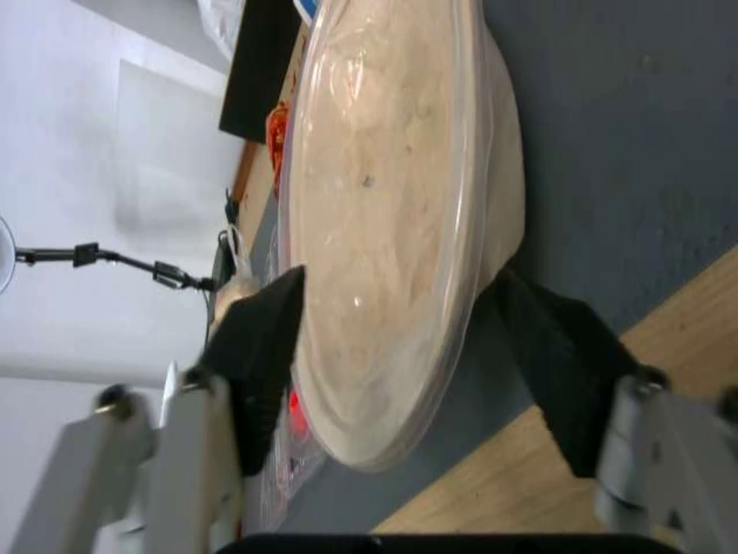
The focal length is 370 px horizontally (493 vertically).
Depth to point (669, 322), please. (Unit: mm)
112 mm.
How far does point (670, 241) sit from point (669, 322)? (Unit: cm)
1.9 cm.
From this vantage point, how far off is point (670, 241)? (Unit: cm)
11.4 cm.
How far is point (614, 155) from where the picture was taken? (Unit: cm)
13.2 cm.
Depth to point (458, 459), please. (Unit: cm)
18.0 cm.
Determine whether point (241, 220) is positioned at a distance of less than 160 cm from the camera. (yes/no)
Yes.
